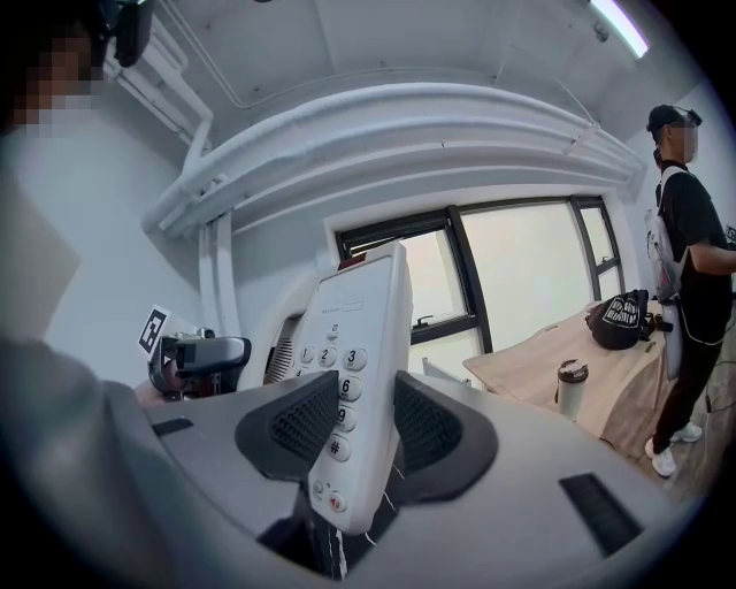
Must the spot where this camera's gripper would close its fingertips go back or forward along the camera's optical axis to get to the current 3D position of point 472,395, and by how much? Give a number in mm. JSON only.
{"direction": "back", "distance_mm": 37}

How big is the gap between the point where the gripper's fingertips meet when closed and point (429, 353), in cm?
130.5

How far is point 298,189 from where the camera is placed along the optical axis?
3.324 feet

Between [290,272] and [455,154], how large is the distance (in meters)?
1.360

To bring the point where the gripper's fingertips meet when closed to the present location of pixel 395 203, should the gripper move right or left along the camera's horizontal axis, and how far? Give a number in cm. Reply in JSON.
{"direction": "right", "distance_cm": 17.3}

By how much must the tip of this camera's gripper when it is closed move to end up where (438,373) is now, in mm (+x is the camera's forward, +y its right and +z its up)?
(634, 334, -338)

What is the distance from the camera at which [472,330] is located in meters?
1.220

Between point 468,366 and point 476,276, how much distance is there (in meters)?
0.658

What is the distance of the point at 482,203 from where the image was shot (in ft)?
4.053

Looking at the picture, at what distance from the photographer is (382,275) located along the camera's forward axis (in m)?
0.128

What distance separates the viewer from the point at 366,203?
1.014m

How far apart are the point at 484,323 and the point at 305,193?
157.0 centimetres

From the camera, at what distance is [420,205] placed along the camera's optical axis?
1135 mm

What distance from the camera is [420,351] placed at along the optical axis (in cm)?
125.0

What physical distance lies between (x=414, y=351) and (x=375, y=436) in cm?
126.4

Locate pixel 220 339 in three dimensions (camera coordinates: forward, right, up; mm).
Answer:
(127, -136, -46)

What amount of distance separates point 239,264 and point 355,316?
133.4cm

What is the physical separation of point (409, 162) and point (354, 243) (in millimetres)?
691

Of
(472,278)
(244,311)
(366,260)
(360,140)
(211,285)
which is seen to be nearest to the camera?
(366,260)

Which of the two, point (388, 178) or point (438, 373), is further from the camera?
point (388, 178)

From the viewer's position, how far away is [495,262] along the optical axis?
1.239m

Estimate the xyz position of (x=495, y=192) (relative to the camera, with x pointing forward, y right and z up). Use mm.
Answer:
(1070, 977, 755)

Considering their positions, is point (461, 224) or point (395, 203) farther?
point (461, 224)

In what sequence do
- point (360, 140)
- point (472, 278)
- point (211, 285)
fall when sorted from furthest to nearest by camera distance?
1. point (472, 278)
2. point (211, 285)
3. point (360, 140)

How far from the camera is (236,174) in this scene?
2.253 feet

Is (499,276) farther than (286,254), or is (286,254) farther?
(499,276)

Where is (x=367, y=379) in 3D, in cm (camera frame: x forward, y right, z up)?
(10.5, -0.1, -5.8)
